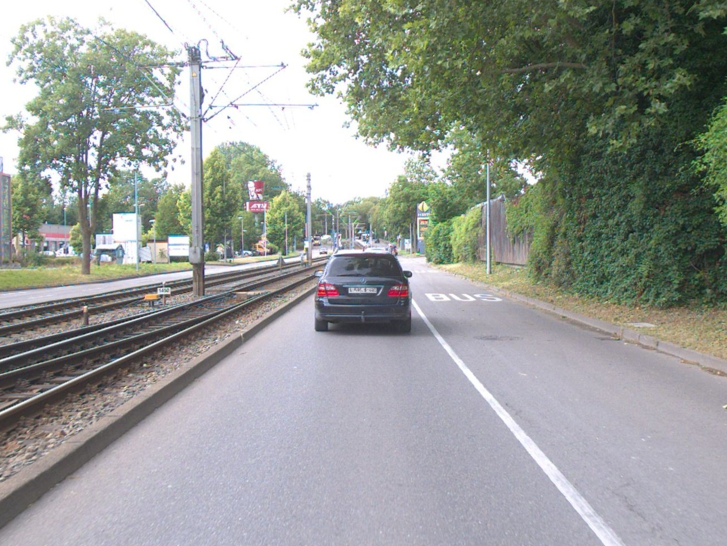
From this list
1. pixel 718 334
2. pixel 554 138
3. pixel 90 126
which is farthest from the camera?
pixel 90 126

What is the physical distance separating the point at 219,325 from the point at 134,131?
1516 inches

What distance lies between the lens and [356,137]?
2528 centimetres

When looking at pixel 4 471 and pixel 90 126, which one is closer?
pixel 4 471

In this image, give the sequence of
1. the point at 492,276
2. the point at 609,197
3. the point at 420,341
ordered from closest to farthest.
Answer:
1. the point at 420,341
2. the point at 609,197
3. the point at 492,276

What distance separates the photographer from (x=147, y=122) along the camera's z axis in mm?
52823

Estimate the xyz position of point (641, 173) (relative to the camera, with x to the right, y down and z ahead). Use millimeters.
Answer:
(5958, -2032, 19146)

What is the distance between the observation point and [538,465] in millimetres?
6509

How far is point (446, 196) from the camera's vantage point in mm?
70311

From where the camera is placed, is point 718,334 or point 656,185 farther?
point 656,185

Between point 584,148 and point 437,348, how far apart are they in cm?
1220

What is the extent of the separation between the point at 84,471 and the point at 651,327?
39.1ft

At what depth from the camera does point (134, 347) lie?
45.0 ft

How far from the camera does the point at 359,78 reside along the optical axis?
20722 mm

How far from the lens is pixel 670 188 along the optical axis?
60.3 feet

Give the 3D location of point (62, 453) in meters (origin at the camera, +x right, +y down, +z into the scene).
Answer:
(-2.09, 1.19, 6.34)

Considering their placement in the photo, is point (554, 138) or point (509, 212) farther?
point (509, 212)

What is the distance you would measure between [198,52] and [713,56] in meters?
16.9

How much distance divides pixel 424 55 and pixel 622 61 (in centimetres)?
595

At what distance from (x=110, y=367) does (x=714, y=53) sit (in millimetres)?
13412

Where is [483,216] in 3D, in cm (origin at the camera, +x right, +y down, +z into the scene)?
(692, -310, 5212)

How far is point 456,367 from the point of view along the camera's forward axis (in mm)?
12018

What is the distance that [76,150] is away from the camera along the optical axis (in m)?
49.2
